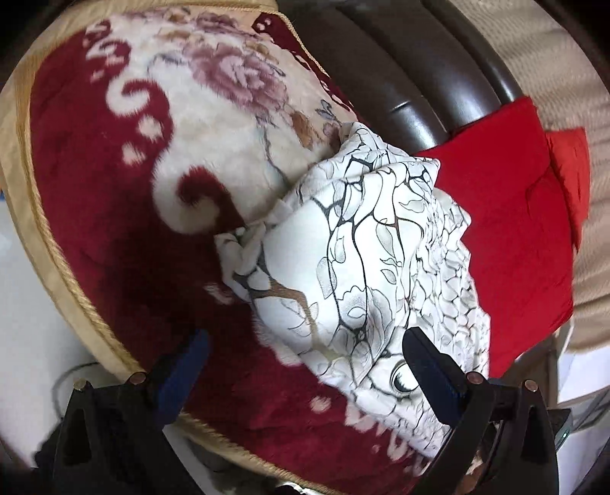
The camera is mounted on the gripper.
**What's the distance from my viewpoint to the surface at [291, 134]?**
19.7cm

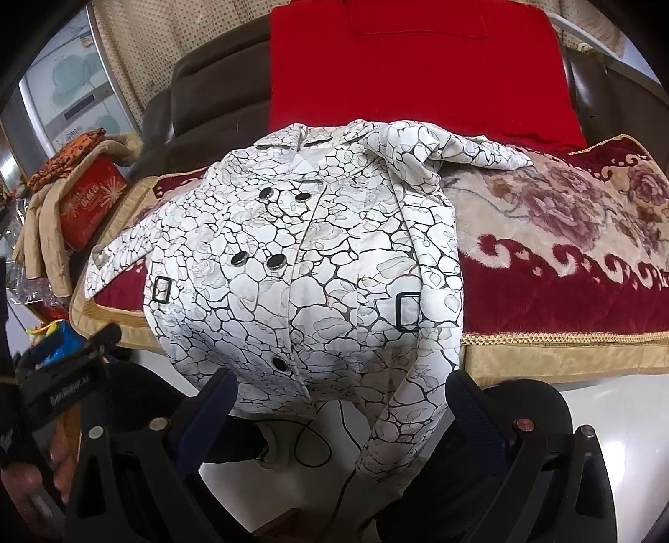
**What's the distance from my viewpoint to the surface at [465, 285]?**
23.4cm

